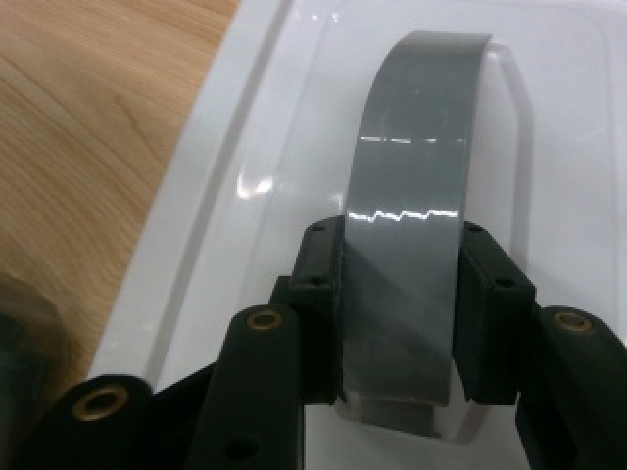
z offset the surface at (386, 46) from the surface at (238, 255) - 2.1 centimeters
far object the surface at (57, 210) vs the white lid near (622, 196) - The surface at (57, 210)
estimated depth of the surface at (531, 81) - 14.4 centimeters
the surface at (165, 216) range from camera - 14.6 centimeters
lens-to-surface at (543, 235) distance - 12.5 centimeters
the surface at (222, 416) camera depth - 5.2 centimeters
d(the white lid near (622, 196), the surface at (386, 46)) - 9.7 centimeters
